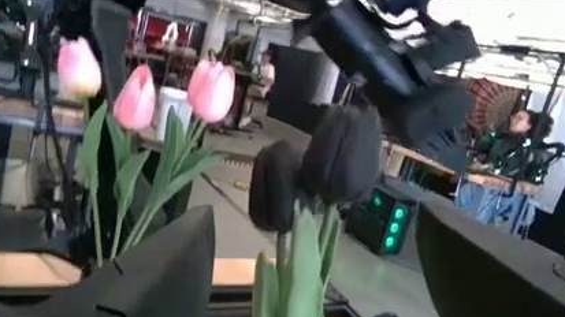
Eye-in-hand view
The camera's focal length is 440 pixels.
The teal vase at pixel (318, 222) is positioned to the gripper's right.
